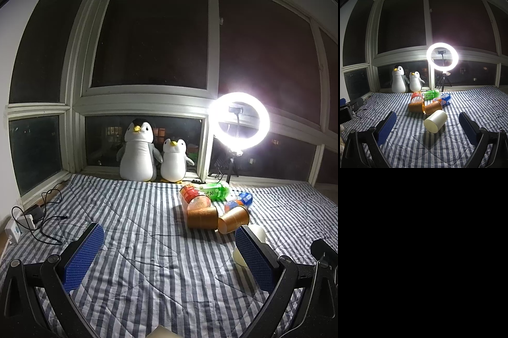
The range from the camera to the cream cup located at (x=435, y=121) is 11.5 in.
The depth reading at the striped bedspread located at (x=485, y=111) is 14.8 in.
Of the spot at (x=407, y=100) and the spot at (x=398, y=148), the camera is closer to the spot at (x=398, y=148).
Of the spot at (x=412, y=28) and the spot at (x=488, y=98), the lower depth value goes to the spot at (x=488, y=98).
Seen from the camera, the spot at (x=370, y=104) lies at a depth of 22.7 in.
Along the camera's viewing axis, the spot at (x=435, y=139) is 10.6 in out.
